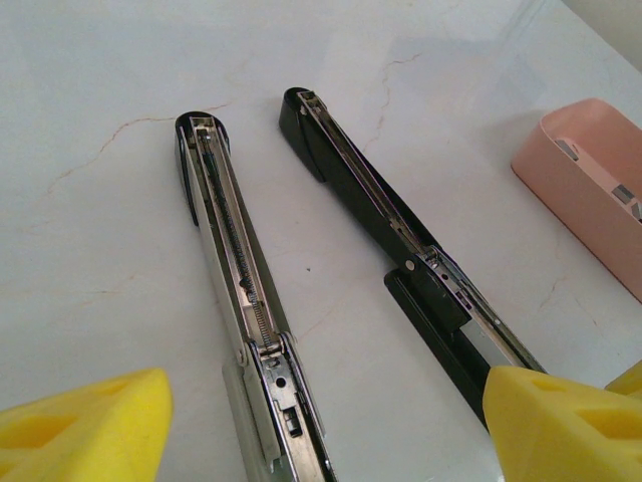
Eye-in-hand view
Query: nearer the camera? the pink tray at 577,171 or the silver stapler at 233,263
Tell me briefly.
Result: The silver stapler, I think.
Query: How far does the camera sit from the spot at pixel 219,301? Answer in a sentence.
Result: It's roughly 0.195 m from the lens.
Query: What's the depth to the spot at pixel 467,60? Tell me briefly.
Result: Approximately 0.425 m.
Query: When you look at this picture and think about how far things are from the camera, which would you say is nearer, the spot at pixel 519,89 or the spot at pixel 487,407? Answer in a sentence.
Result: The spot at pixel 487,407 is closer to the camera.
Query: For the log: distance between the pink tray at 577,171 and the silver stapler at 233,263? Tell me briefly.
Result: Around 0.257 m, point to point.
